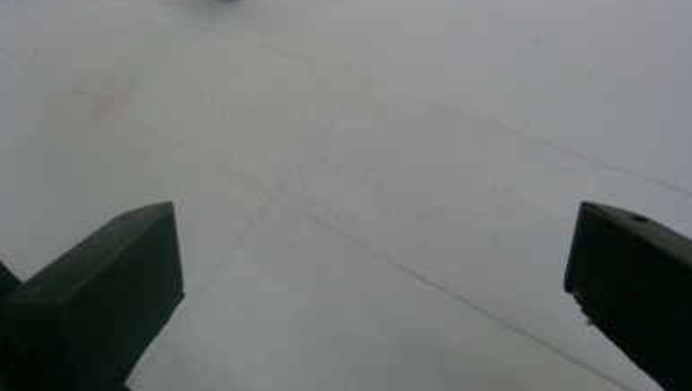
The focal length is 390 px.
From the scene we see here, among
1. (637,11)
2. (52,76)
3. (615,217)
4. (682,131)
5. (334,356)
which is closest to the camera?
(615,217)

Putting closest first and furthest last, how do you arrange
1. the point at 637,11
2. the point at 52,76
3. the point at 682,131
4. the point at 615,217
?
the point at 615,217
the point at 682,131
the point at 637,11
the point at 52,76

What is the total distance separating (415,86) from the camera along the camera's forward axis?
0.230 m

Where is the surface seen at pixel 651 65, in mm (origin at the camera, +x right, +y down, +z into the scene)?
(166, -71, 214)

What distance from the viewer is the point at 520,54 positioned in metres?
0.231

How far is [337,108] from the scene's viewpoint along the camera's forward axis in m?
0.231

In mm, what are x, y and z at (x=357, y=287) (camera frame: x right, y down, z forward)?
(5, 42, 177)

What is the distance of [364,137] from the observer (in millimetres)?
218

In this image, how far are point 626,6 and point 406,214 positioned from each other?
7.58 inches

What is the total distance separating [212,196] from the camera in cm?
21.3

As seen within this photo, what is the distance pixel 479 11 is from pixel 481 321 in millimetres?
197

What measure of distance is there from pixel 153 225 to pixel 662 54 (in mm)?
267

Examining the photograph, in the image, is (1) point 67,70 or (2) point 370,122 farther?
(1) point 67,70

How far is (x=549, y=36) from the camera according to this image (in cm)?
23.5

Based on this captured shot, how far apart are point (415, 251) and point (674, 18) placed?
208 mm

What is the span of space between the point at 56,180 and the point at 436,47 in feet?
0.827

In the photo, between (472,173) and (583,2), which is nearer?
(472,173)

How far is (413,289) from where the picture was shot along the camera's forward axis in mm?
174

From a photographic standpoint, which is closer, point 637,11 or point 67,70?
point 637,11

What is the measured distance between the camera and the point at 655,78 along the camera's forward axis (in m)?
0.210

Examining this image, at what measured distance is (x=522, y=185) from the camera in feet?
0.624

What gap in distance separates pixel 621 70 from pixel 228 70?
236 millimetres

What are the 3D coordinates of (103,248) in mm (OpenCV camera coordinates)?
(-44, 10, 69)
